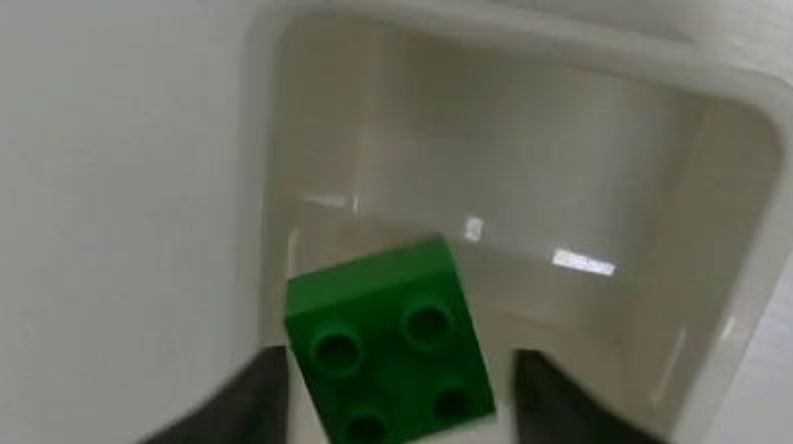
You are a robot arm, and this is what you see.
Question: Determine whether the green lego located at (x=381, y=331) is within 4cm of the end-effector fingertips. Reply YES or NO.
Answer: YES

